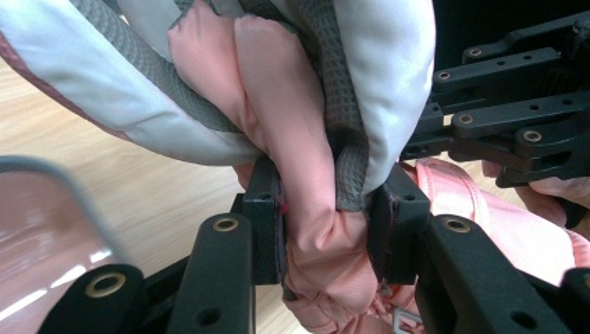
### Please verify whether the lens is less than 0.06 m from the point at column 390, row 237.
Nope

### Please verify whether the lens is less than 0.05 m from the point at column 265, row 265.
Nope

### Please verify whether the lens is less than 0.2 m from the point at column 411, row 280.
Yep

